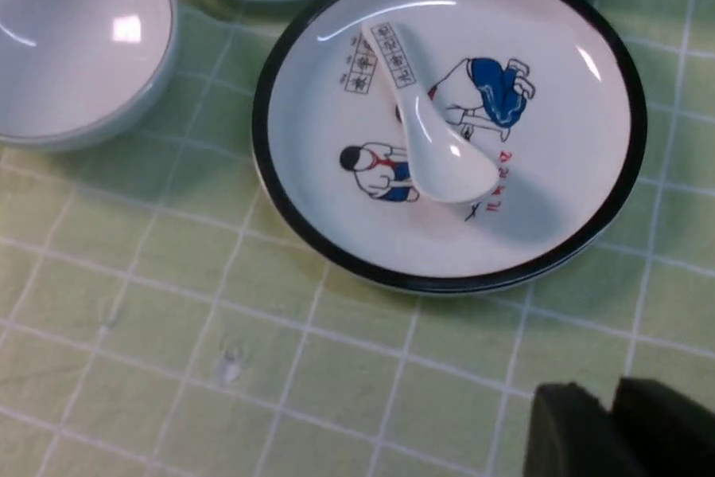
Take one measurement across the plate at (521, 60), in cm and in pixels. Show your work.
True size ≈ 18.7 cm
Edges: (252, 124), (646, 124)
Size in pixels = 646 - 252 = 394 px
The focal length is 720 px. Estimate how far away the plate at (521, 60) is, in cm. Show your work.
Depth = focal length · true size / size in pixels = 720 · 18.7 / 394 = 34.2 cm
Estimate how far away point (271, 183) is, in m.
0.347
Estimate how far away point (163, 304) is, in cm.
35.2
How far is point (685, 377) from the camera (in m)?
0.313
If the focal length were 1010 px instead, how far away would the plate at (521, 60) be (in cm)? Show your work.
Depth = focal length · true size / size in pixels = 1010 · 18.7 / 394 = 47.9 cm
